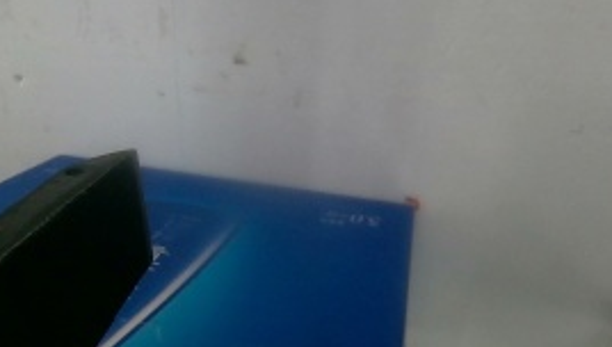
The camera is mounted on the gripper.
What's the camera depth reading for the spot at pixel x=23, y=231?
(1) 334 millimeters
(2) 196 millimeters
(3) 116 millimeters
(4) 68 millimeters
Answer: 4
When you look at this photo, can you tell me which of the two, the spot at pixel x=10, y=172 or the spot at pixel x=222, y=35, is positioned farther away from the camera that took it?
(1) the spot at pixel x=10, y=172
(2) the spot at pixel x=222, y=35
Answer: 1
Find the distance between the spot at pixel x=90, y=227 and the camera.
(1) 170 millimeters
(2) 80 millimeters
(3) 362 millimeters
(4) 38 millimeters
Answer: 2
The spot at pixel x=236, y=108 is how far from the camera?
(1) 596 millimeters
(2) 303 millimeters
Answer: 2
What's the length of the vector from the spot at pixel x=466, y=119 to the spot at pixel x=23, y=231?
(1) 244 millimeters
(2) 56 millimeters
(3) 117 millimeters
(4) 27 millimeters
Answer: 1
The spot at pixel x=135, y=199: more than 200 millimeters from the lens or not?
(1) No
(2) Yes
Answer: 1
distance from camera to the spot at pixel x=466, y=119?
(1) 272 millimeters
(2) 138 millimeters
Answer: 1
